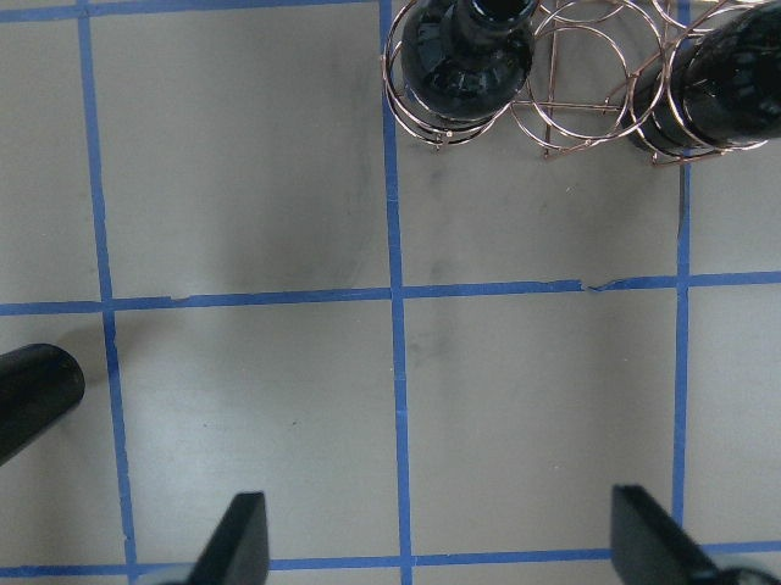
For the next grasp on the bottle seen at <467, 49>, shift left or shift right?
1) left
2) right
2) right
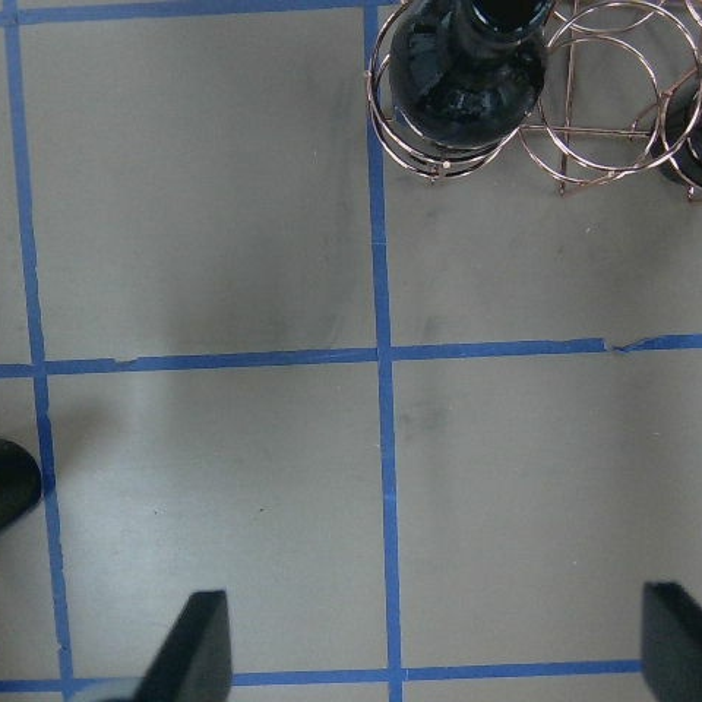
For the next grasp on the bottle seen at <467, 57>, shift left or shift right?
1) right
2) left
1) right
